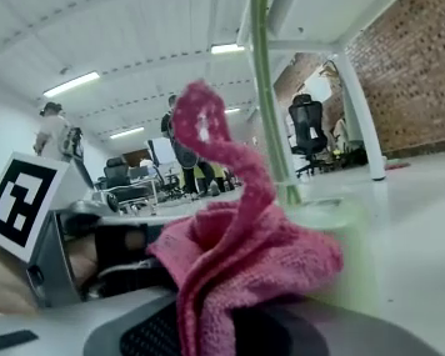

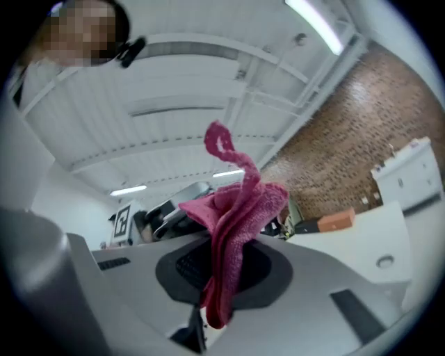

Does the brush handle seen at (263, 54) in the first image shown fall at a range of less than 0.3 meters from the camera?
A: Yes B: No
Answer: A
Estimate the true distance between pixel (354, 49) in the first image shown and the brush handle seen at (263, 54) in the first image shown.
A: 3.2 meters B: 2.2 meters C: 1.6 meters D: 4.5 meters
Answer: A
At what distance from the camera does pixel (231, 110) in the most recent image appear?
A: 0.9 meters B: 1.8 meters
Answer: B
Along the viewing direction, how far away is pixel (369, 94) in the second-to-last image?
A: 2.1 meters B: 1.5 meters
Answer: A
